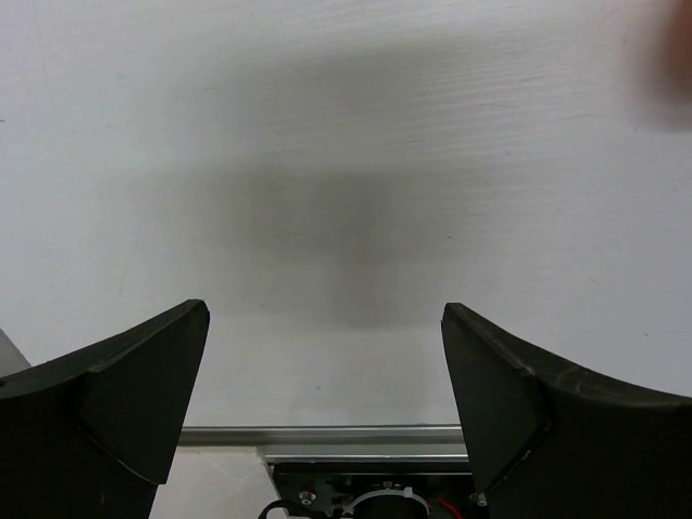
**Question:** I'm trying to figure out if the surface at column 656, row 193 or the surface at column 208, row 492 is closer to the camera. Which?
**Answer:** The surface at column 656, row 193

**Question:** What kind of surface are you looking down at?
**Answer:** A plain white, slightly marked surface

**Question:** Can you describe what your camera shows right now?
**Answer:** Two black gripper fingers reach in from the lower corners over a mostly bare white surface with soft shadows, with a metal rail and some wired hardware at the bottom edge and a blurry brownish shape at the top right.

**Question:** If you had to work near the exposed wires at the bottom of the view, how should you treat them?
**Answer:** Avoid snagging or pulling them

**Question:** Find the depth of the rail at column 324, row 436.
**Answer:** Approximately 13.2 in

